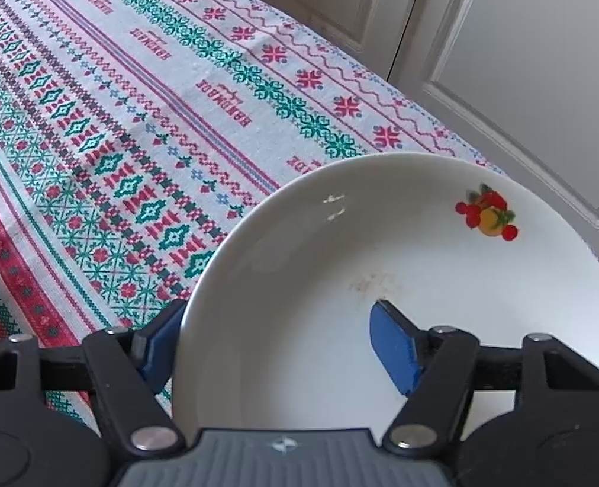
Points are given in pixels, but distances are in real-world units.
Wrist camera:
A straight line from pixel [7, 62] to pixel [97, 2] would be 8 centimeters long.
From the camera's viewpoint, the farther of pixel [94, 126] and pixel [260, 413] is pixel [94, 126].
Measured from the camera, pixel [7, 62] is 23 centimeters away.
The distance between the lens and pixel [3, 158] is 20 centimeters.
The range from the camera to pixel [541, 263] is 17 centimeters.
